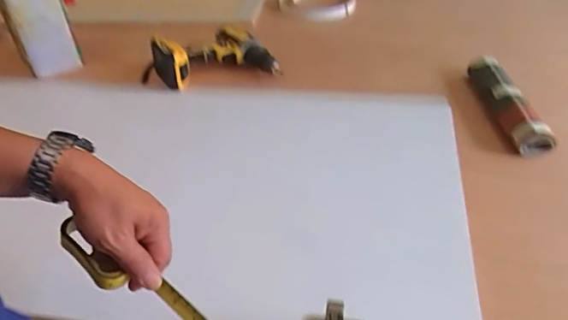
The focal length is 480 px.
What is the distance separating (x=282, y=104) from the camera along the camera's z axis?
0.88 m

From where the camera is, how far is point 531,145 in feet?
2.32

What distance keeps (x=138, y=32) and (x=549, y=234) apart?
0.91 m

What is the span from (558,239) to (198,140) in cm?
63.7

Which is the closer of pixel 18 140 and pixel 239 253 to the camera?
pixel 18 140

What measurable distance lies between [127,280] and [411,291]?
0.62 meters

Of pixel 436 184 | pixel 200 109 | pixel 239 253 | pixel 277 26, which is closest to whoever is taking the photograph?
pixel 436 184

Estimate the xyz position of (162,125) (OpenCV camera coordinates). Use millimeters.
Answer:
(-243, -69, 954)

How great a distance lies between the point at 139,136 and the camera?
3.225 ft

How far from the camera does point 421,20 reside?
137.3cm

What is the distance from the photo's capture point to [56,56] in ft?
3.21

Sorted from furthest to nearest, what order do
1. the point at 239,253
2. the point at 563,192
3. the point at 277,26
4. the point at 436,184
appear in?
the point at 277,26 > the point at 239,253 > the point at 436,184 > the point at 563,192

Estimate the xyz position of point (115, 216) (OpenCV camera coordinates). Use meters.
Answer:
(-0.147, 0.049, 0.418)

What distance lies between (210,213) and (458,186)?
49.6 cm

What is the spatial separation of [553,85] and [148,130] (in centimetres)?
100.1

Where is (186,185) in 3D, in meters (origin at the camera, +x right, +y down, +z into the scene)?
(-0.205, 0.053, 1.002)

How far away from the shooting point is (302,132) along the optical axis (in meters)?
0.89

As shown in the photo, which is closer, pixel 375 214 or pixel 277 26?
pixel 375 214

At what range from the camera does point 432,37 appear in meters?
1.39

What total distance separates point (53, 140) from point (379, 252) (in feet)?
2.16

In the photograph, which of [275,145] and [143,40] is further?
[143,40]

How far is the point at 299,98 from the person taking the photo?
0.87 metres

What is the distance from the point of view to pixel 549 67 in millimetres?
1206
